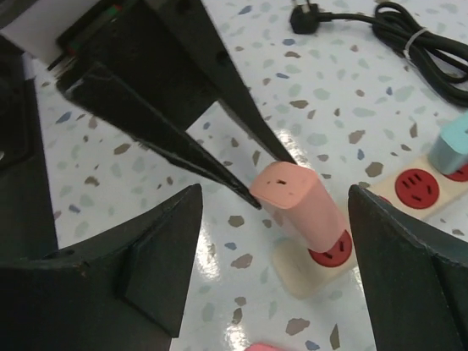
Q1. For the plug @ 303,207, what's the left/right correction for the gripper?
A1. 0.6 inches to the right.

